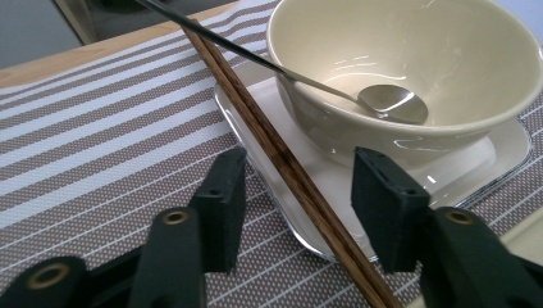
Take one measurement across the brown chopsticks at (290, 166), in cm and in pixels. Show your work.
True size ~ 1.1 cm
Edges: (280, 174), (298, 161)
Size in the image = sqrt((298 - 280)**2 + (174 - 161)**2) = 22 px
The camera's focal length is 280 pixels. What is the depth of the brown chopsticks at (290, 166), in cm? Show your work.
Depth = focal length * true size / size in the image = 280 * 1.1 / 22 = 14.0 cm
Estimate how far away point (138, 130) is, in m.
0.19
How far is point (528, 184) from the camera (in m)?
0.16
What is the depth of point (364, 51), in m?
0.18
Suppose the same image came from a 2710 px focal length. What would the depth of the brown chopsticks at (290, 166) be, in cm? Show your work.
Depth = focal length * true size / size in the image = 2710 * 1.1 / 22 = 135.5 cm
